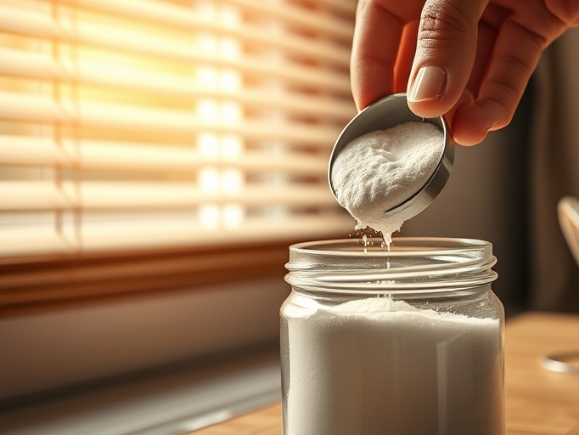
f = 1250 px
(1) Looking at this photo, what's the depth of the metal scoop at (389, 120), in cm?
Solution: 49.9
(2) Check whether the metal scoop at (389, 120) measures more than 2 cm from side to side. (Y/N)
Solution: Y.
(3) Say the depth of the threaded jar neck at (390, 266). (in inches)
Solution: 17.2
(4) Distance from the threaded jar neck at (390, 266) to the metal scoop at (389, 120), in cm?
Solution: 8.4
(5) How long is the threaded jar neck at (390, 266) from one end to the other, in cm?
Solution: 7.5
